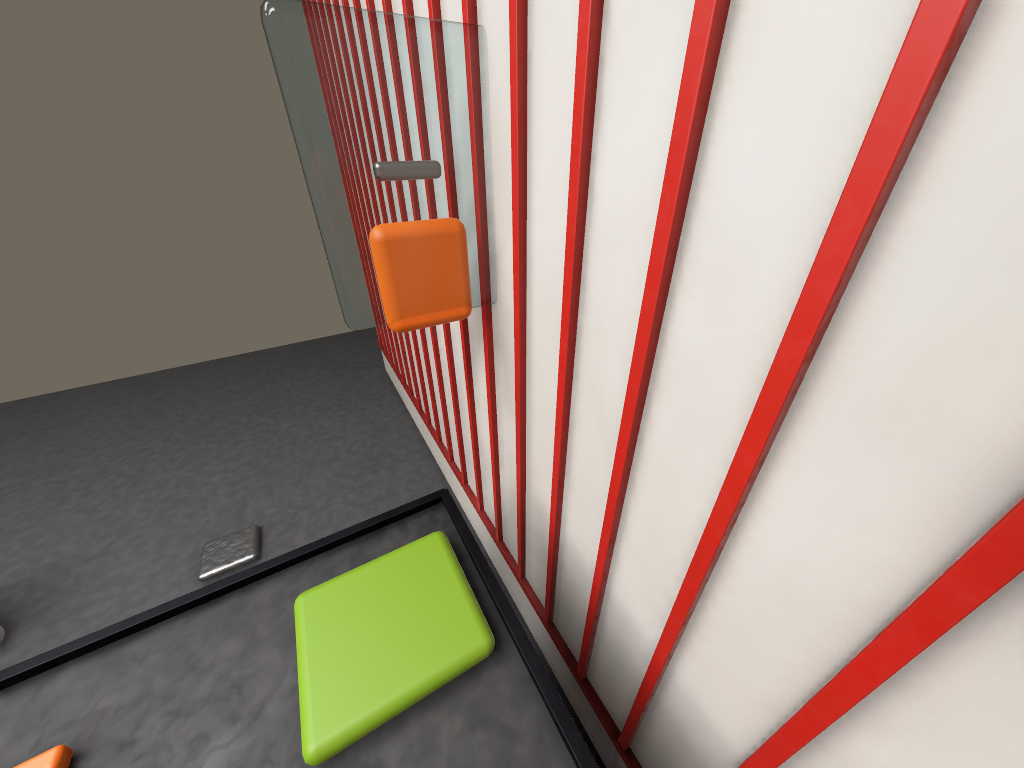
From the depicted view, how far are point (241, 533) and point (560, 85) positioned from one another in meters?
2.096

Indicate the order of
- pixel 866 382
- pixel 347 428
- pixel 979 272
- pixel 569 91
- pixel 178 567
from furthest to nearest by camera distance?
pixel 347 428
pixel 178 567
pixel 569 91
pixel 866 382
pixel 979 272

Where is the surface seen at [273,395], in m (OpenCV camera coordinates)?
(-1.799, 0.087, 2.763)

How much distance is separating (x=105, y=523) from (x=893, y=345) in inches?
112.10

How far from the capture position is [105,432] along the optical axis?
2.418 meters

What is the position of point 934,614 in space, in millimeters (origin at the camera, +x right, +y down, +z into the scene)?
(324, 177, 281)

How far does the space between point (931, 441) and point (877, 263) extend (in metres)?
0.136

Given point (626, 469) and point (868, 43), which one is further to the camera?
point (626, 469)

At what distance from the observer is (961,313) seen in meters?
0.239

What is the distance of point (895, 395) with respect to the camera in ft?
0.916

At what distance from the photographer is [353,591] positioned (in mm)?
614

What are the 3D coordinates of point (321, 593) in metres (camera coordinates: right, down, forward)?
(-0.318, 0.350, 0.612)

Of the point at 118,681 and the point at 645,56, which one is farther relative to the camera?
the point at 118,681

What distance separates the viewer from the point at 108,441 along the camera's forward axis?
233.9 centimetres

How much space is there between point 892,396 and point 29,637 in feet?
8.379

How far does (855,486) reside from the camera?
0.319 meters

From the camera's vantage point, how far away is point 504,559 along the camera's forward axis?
4.620 ft

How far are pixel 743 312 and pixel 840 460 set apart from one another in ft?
0.512

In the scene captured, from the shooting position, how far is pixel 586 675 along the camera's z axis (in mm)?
989

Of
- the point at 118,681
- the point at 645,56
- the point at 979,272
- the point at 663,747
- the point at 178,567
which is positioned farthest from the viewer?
the point at 178,567

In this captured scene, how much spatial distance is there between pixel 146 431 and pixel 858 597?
135.40 inches

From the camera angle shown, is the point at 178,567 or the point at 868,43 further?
the point at 178,567

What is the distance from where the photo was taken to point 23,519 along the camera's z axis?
183.6 centimetres
